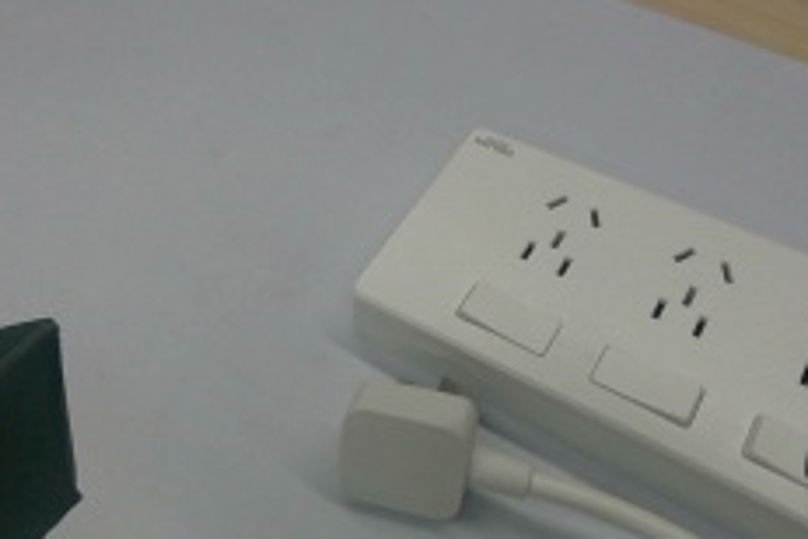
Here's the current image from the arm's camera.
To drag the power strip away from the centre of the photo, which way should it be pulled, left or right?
right
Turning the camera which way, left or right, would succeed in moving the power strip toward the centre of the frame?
right
